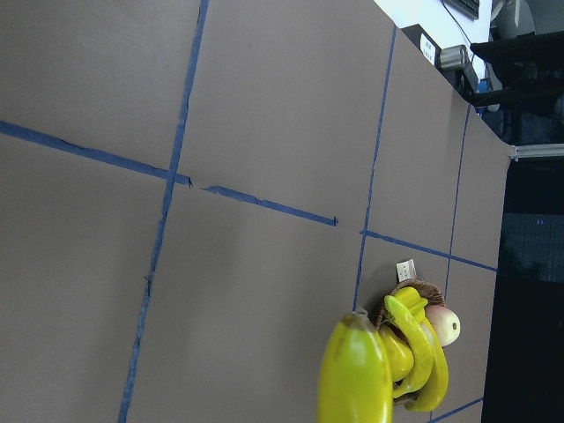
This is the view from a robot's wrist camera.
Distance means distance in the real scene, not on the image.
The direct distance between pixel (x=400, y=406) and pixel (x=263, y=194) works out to 585 millimeters.
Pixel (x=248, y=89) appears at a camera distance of 509 millimeters.
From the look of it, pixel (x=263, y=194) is 537 millimeters from the camera.
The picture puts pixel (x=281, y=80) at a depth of 553 millimeters.
